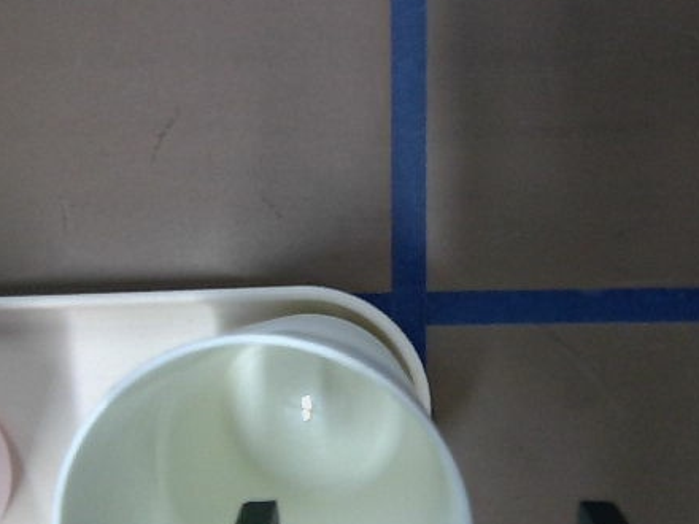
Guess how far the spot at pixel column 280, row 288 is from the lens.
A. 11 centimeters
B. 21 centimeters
B
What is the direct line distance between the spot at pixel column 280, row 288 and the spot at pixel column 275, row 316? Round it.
1 centimeter.
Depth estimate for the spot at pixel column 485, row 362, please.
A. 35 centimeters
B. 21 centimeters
B
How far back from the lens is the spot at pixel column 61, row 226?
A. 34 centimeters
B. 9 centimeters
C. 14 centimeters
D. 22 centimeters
D
